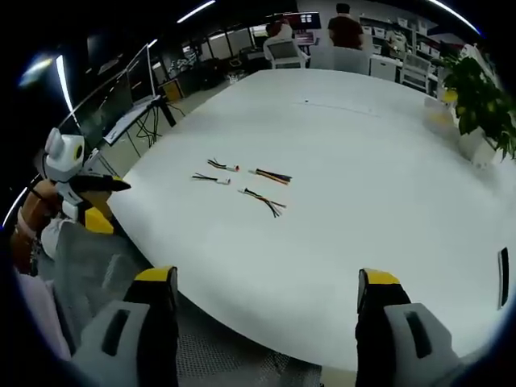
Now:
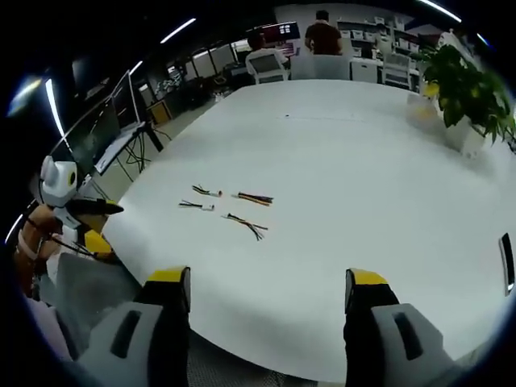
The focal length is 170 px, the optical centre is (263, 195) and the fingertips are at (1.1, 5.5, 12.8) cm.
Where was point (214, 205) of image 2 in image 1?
[231, 179]
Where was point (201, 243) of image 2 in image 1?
[214, 217]
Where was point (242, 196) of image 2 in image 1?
[260, 172]
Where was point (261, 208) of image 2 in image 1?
[279, 186]
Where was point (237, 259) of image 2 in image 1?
[252, 235]
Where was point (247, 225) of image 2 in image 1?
[264, 201]
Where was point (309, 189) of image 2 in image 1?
[327, 172]
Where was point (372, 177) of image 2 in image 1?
[388, 171]
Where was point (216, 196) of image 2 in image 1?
[233, 170]
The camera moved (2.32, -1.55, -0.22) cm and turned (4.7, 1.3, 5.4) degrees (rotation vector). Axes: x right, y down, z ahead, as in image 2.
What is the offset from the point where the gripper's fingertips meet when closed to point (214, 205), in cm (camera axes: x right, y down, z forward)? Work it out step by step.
Match in image 1: (231, 179)
Lens distortion: too large to triangulate
Estimated depth ≈ 32.3 cm
Right of the camera ≈ -9.6 cm
Down from the camera ≈ 1.9 cm
From the fingertips = (right, down, depth) - fingertips = (-9.6, 1.9, 32.3) - (1.1, 5.5, 12.8) = (-10.7, -3.6, 19.5) cm
Between the fingers? no
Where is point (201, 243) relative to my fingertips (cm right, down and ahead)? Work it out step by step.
Match in image 1: (214, 217)
Lens distortion: too large to triangulate
Estimated depth ≈ 27.0 cm
Right of the camera ≈ -10.8 cm
Down from the camera ≈ 8.3 cm
From the fingertips = (right, down, depth) - fingertips = (-10.8, 8.3, 27.0) - (1.1, 5.5, 12.8) = (-11.9, 2.8, 14.2) cm
Between the fingers? no
